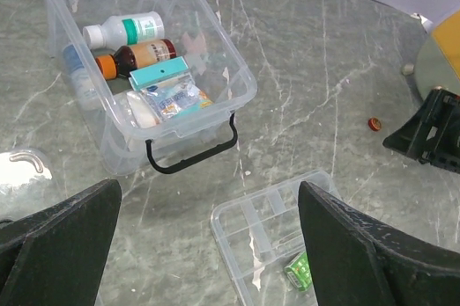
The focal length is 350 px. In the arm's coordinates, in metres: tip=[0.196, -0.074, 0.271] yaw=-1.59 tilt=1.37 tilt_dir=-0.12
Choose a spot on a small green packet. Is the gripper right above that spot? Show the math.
Small green packet: at (298, 272)
Where the gripper would land: (119, 267)
Error right in the picture ≈ 0.212 m
Error up in the picture ≈ 0.005 m
Picture right, in the arm's axes = (cos(yaw), sin(yaw)) = (cos(-1.59), sin(-1.59)) = (-0.019, -1.000)
Picture up, in the arm's axes = (-sin(yaw), cos(yaw)) = (1.000, -0.019)
Move = error right × picture right + error up × picture up = 0.212 × (-0.019, -1.000) + 0.005 × (1.000, -0.019) = (0.001, -0.212) m
Target = tip + move = (0.196, -0.074) + (0.001, -0.212) = (0.197, -0.286) m
Length of the move = √(0.001² + (-0.212)²) = 0.212 m
Lined up (within 0.02 m)? 0.212 ≥ 0.02, so no
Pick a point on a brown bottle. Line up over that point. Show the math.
Brown bottle: at (129, 58)
Where the gripper would land: (119, 267)
Error right in the picture ≈ -0.028 m, ignoring height (the point only appears right of the landing spot because of the viewpoint)
Error up in the picture ≈ 0.239 m
Picture right, in the arm's axes = (cos(yaw), sin(yaw)) = (cos(-1.59), sin(-1.59)) = (-0.019, -1.000)
Picture up, in the arm's axes = (-sin(yaw), cos(yaw)) = (1.000, -0.019)
Move = error right × picture right + error up × picture up = -0.028 × (-0.019, -1.000) + 0.239 × (1.000, -0.019) = (0.240, 0.023) m
Target = tip + move = (0.196, -0.074) + (0.240, 0.023) = (0.436, -0.051) m
Length of the move = √(0.240² + 0.023²) = 0.241 m
Lined up already (within 0.02 m)? 0.241 ≥ 0.02, so no
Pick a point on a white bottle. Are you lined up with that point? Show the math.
White bottle: at (122, 30)
Where the gripper would land: (119, 267)
Error right in the picture ≈ -0.043 m
Error up in the picture ≈ 0.279 m
Picture right, in the arm's axes = (cos(yaw), sin(yaw)) = (cos(-1.59), sin(-1.59)) = (-0.019, -1.000)
Picture up, in the arm's axes = (-sin(yaw), cos(yaw)) = (1.000, -0.019)
Move = error right × picture right + error up × picture up = -0.043 × (-0.019, -1.000) + 0.279 × (1.000, -0.019) = (0.280, 0.038) m
Target = tip + move = (0.196, -0.074) + (0.280, 0.038) = (0.476, -0.036) m
Length of the move = √(0.280² + 0.038²) = 0.283 m
Lined up (within 0.02 m)? 0.283 ≥ 0.02, so no
